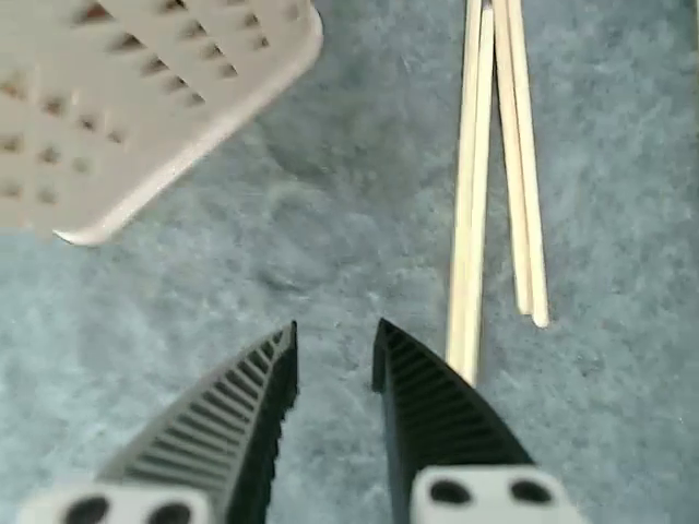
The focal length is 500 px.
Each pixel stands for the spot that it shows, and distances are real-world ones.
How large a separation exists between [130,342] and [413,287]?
12.0cm

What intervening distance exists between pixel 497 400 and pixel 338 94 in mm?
139

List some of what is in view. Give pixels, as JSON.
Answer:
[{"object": "loose chopsticks", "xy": [481, 164]}]

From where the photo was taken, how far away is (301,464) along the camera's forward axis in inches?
8.36

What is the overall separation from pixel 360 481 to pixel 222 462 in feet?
0.475

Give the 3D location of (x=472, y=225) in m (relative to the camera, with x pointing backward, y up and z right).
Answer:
(-0.195, 0.013, 0.051)

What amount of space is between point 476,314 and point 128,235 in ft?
0.477

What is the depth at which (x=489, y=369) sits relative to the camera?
202 millimetres

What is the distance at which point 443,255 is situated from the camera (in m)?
0.197

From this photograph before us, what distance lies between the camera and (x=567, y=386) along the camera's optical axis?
20.2 cm

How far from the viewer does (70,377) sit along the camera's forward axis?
0.214 metres

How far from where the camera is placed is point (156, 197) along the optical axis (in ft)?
0.662

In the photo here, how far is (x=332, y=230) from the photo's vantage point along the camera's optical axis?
0.648ft

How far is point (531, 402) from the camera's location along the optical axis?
204 mm

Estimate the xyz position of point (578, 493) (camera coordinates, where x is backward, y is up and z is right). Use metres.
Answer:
(-0.207, -0.098, 0.099)
